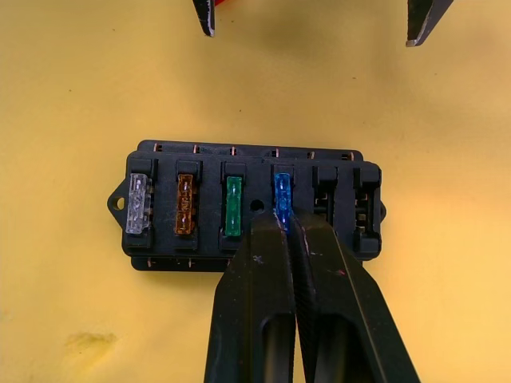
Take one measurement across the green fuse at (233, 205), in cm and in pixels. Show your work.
Actual size ~ 2.1 cm
Edges: (232, 236), (234, 176)
Size in pixels = sqrt((234 - 232)**2 + (236 - 176)**2) = 60 px
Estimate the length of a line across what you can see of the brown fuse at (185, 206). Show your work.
Actual size ~ 2.1 cm
Edges: (184, 234), (188, 174)
Size in pixels = sqrt((188 - 184)**2 + (234 - 174)**2) = 60 px
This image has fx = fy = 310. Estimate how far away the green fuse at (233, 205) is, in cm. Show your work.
Depth = focal length * actual size / size in pixels = 310 * 2.1 / 60 = 10.8 cm
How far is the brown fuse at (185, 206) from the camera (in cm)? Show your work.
Depth = focal length * actual size / size in pixels = 310 * 2.1 / 60 = 10.8 cm
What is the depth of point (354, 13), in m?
0.145
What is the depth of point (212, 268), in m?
0.121
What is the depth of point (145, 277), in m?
0.128
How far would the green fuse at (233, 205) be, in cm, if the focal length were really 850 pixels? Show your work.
Depth = focal length * actual size / size in pixels = 850 * 2.1 / 60 = 29.8 cm
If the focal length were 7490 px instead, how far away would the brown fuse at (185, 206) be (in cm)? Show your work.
Depth = focal length * actual size / size in pixels = 7490 * 2.1 / 60 = 262.1 cm
